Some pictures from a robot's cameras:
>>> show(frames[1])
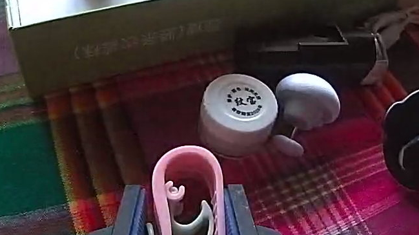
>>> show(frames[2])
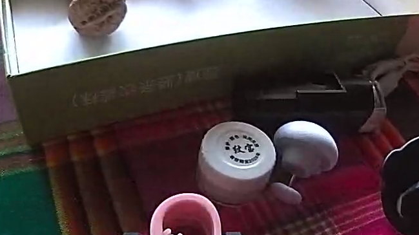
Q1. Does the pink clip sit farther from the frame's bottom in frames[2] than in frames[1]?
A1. No.

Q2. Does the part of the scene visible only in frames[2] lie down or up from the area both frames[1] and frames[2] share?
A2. Up.

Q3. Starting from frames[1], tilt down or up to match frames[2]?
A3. Up.

